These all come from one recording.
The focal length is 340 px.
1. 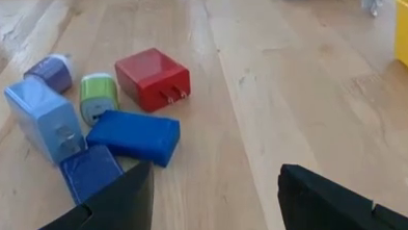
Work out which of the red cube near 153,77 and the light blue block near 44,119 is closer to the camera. the light blue block
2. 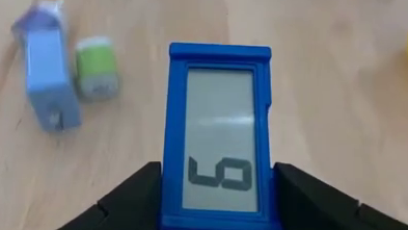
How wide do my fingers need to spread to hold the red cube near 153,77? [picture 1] 59mm
